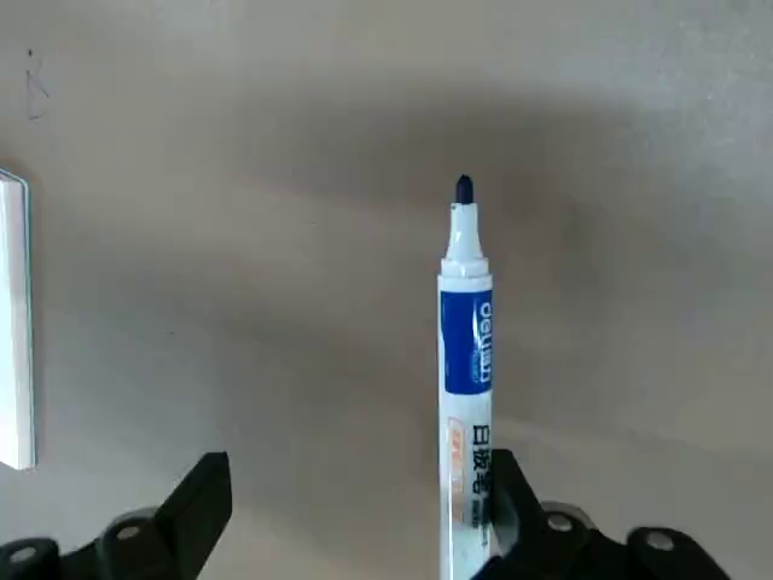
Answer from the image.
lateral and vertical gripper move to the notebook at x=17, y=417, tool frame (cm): 23.1 left; 4.3 down
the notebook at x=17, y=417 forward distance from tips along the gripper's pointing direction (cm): 13.9
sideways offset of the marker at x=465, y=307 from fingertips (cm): 2.8 right
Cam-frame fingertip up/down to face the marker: up
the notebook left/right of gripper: left
